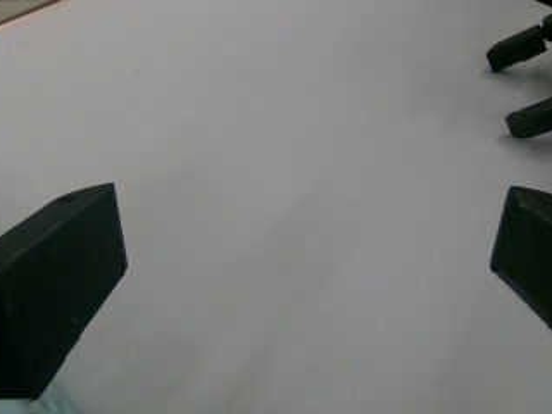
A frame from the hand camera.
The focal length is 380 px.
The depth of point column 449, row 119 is 0.286 metres.
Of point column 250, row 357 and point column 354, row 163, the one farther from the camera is point column 354, row 163.
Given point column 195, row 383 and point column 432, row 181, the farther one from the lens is point column 432, row 181.
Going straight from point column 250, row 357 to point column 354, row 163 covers 0.145 metres.
